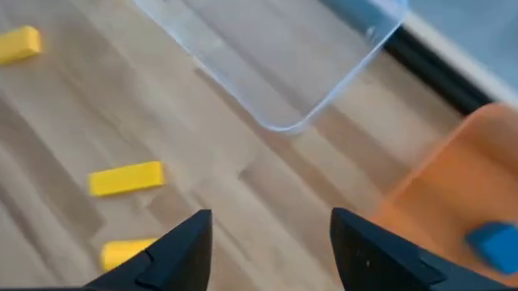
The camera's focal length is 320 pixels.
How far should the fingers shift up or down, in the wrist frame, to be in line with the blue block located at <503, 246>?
8.7 cm down

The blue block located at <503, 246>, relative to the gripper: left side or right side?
Right

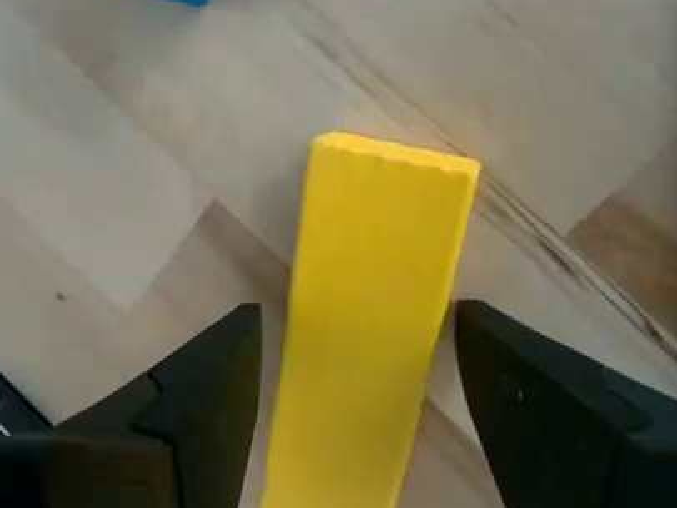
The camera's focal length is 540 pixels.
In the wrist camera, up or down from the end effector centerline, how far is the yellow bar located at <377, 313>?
0.8 cm up

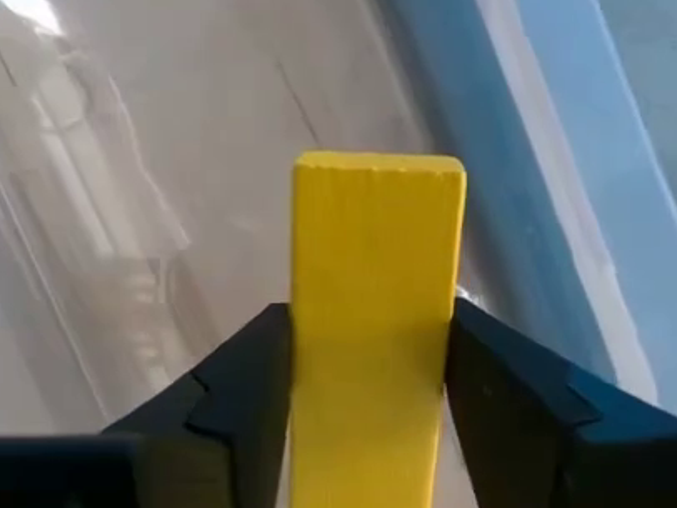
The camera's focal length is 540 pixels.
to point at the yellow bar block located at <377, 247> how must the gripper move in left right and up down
0.0 cm right, 2.0 cm up

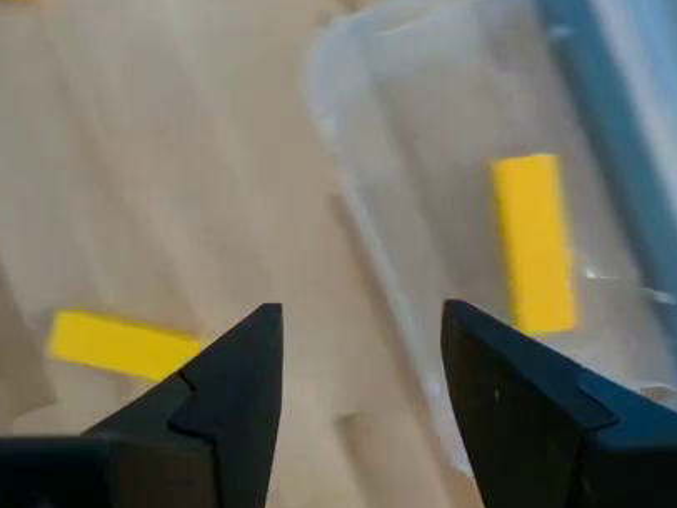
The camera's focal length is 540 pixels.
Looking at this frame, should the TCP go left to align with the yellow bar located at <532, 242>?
No

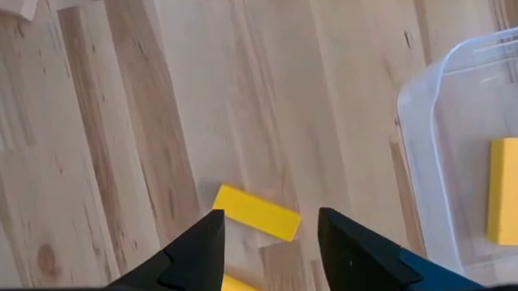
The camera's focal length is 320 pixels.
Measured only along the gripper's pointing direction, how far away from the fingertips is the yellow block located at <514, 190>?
Roughly 14.4 cm

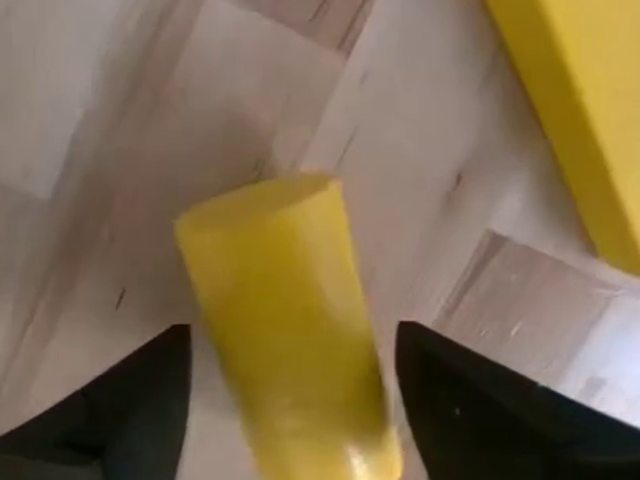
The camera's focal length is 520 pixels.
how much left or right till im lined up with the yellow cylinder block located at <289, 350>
0.4 cm left

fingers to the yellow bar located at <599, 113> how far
Roughly 7.3 cm

